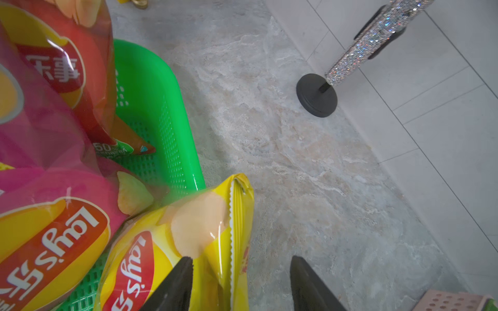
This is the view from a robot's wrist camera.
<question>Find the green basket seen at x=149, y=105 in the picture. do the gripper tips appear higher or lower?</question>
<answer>lower</answer>
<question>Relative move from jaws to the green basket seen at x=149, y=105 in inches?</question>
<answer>5.4 to the left / 1.8 up / 7.9 forward</answer>
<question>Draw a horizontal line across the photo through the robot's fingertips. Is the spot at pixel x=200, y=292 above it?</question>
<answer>no</answer>
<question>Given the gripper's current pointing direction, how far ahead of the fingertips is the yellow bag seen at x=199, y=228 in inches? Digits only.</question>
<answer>0.7</answer>
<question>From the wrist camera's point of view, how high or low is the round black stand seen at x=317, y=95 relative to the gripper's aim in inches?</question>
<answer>1.6 up</answer>
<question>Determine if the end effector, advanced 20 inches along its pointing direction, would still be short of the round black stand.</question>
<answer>no</answer>
